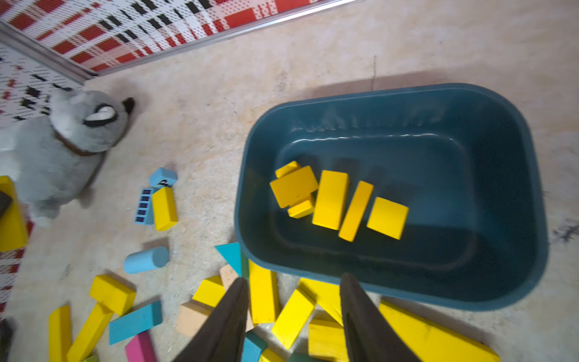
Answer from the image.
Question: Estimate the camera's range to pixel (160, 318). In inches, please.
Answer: 11.6 inches.

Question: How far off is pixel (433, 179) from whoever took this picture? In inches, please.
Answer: 8.5 inches.

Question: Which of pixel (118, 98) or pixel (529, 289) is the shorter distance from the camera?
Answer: Pixel (529, 289).

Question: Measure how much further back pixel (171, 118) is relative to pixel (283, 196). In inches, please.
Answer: 7.1 inches.

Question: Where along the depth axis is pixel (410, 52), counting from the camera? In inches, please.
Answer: 10.3 inches.

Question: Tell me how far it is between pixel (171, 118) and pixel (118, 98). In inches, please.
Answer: 8.3 inches.

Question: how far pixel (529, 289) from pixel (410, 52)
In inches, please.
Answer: 10.0 inches.

